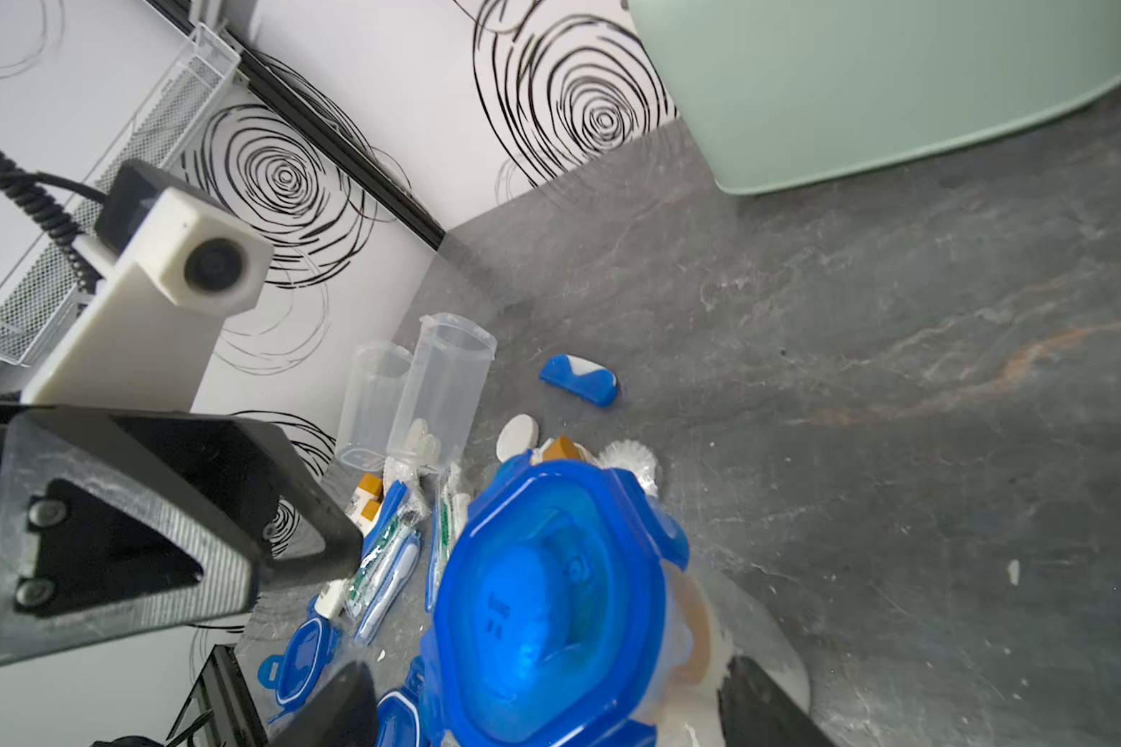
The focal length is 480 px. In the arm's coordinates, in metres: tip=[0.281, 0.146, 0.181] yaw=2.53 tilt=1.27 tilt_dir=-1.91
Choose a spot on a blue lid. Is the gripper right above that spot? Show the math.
Blue lid: pixel (546, 615)
Spot straight below the gripper: (644, 714)
Error right in the image ≈ -0.024 m
Error up in the image ≈ 0.025 m
Image right, in the arm's axes = (cos(yaw), sin(yaw)) = (cos(2.53), sin(2.53)) = (-0.819, 0.574)
Image up, in the arm's axes = (-sin(yaw), cos(yaw)) = (-0.574, -0.819)
Move = error right × image right + error up × image up = -0.024 × (-0.819, 0.574) + 0.025 × (-0.574, -0.819) = (0.005, -0.034) m
Target = tip + move = (0.281, 0.146) + (0.005, -0.034) = (0.286, 0.112) m
Distance to move = √(0.005² + (-0.034)²) = 0.034 m
Lined up (within 0.02 m)? 0.034 ≥ 0.02, so no
